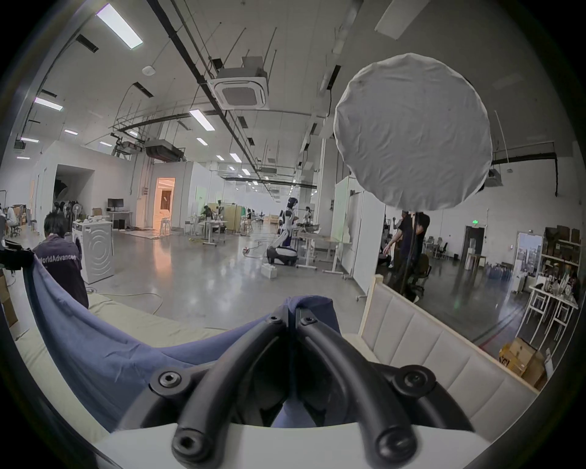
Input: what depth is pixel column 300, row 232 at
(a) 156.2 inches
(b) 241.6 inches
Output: a
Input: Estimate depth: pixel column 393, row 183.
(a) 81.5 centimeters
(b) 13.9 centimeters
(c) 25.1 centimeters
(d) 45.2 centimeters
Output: a
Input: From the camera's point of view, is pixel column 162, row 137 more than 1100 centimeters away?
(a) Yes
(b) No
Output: b
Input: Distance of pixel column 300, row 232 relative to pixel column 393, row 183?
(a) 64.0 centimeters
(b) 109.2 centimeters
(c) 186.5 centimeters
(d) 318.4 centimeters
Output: d
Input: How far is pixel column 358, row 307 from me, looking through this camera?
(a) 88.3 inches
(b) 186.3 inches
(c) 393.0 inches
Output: a
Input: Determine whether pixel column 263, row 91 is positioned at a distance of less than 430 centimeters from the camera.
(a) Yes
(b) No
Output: a
